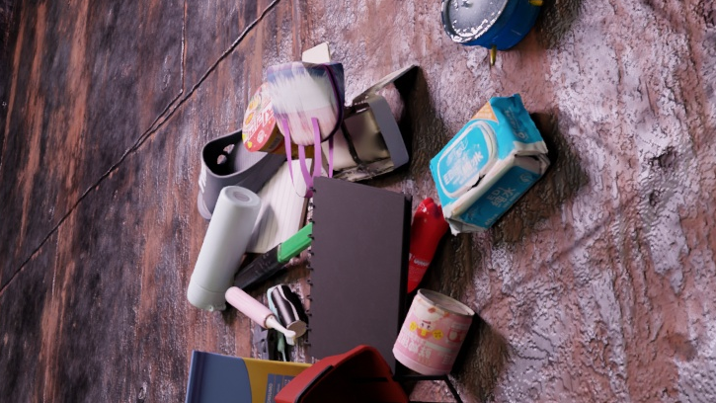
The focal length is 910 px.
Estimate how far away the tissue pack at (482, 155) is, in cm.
96.5
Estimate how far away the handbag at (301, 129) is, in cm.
114.7
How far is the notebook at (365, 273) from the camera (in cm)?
108.1
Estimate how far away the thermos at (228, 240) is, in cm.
141.2
